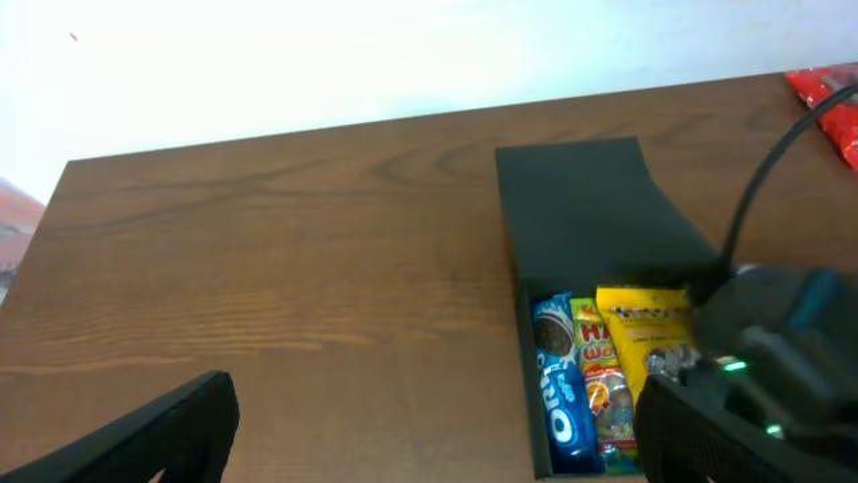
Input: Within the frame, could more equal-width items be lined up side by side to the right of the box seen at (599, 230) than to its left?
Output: no
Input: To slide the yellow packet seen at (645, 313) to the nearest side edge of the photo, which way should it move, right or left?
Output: right
